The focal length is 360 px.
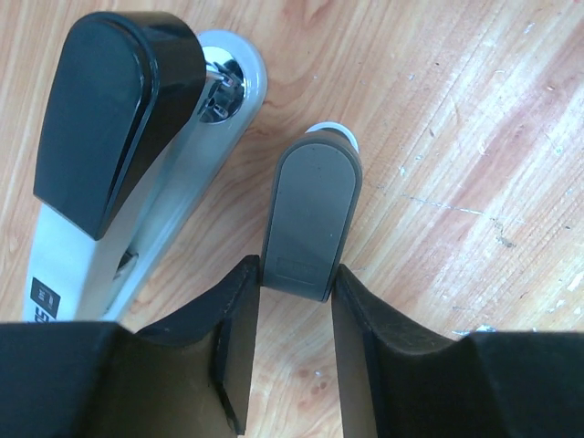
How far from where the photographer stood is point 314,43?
136 mm

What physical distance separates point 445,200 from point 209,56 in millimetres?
108

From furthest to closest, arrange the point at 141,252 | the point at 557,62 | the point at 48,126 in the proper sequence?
the point at 141,252
the point at 557,62
the point at 48,126

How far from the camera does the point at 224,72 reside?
135 mm

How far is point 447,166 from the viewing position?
0.140m

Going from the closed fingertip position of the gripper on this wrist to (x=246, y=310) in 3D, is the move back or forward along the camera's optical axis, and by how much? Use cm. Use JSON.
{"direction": "back", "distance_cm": 4.2}

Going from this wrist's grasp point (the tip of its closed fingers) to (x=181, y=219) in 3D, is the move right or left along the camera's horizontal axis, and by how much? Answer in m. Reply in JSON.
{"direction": "left", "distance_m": 0.051}

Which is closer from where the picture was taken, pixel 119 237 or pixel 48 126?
pixel 48 126

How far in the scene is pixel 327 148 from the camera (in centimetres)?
10.4

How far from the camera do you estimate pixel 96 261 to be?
0.122m

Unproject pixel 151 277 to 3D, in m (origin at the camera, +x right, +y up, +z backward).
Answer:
(-0.073, -0.028, -0.177)

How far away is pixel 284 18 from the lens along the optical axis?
5.33 inches

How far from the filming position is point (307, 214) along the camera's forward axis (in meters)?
0.114

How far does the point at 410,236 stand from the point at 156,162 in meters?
0.102

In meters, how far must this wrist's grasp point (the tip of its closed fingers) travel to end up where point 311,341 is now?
0.045

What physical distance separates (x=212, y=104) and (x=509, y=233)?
0.129 metres

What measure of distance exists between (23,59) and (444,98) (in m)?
0.181

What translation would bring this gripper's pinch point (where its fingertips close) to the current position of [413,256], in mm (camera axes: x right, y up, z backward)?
(50, 4, -2)

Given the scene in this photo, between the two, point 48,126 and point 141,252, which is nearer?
point 48,126

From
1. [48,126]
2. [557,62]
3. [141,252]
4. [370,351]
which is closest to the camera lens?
[370,351]

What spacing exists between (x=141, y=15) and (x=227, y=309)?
76 millimetres

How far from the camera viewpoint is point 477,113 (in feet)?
0.436

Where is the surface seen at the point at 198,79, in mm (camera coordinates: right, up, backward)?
(-28, 40, -99)

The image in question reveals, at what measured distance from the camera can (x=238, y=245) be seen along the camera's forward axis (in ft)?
0.537

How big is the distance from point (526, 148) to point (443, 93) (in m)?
0.038

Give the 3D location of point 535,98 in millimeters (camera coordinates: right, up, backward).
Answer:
(87, 45, -128)

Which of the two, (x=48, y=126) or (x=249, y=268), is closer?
(x=48, y=126)
